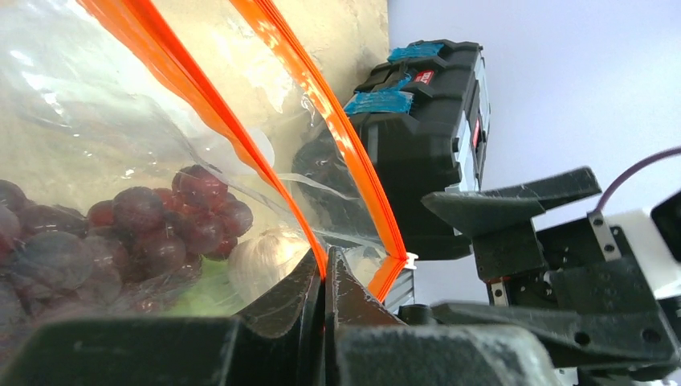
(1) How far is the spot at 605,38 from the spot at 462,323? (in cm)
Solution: It's about 75.0 centimeters.
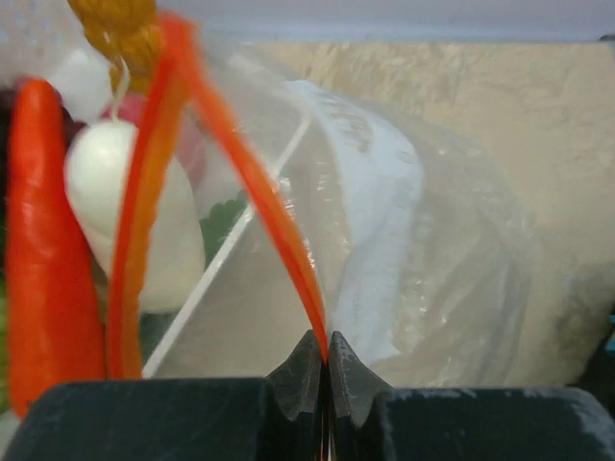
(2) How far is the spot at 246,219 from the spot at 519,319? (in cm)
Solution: It's about 25.2 centimeters.
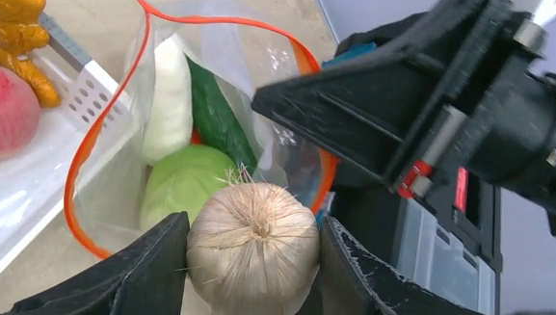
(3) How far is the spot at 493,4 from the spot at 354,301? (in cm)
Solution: It's about 16.0 centimeters.
